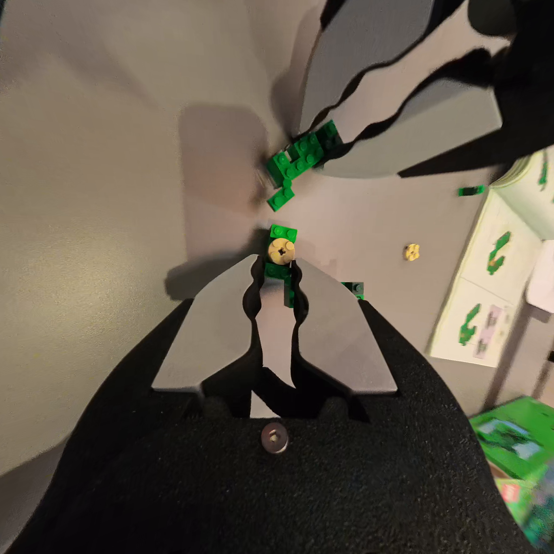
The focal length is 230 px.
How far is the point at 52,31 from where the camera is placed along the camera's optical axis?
9.6 cm

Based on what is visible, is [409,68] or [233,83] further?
[409,68]

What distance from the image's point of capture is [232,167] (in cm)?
13.7

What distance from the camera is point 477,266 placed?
27.3 cm

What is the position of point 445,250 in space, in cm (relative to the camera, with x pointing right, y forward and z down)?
(17.6, 24.3, -2.8)

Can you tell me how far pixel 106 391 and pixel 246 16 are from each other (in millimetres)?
185

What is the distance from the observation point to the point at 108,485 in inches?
1.67

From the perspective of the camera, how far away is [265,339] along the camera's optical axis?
170 mm

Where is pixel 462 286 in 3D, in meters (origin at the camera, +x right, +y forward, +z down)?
(0.213, 0.267, 0.011)

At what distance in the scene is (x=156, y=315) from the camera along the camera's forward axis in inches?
5.32

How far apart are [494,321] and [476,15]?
358 mm

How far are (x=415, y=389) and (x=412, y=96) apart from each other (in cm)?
10.7

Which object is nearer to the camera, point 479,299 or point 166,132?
point 166,132

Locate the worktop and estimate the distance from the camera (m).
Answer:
(75, 209), 0.111 m

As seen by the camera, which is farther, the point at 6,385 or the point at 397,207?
the point at 397,207

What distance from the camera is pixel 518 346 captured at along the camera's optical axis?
1.236 feet

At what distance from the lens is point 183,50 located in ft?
0.382

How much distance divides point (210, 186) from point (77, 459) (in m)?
0.125
